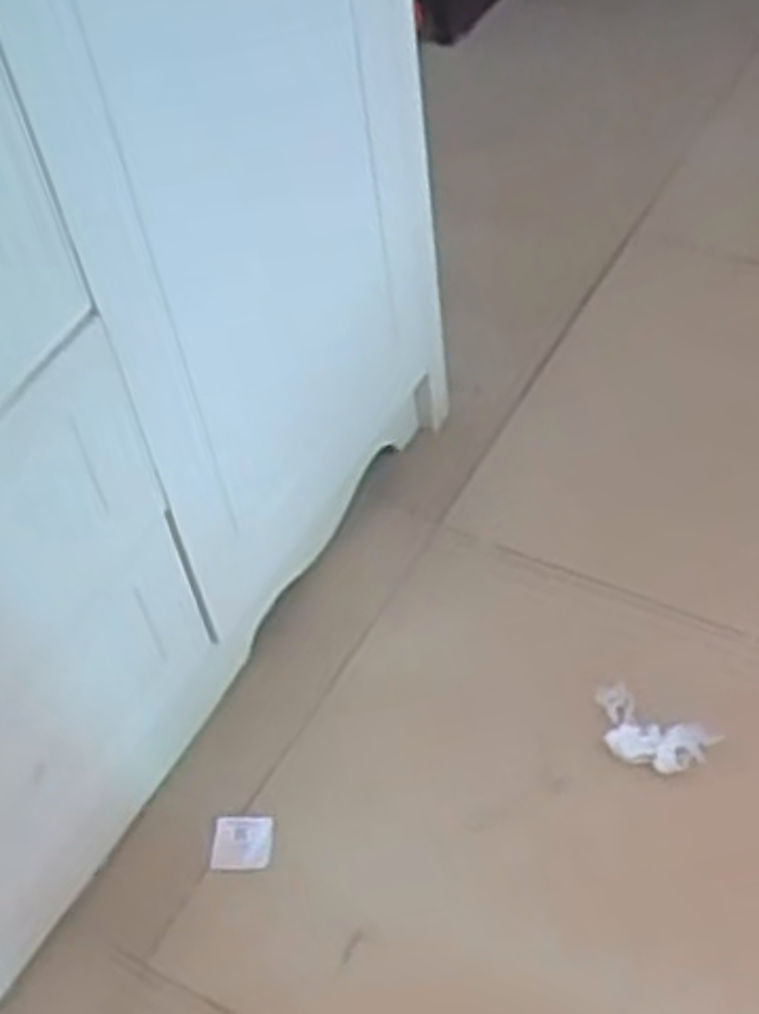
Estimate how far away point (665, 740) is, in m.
1.271
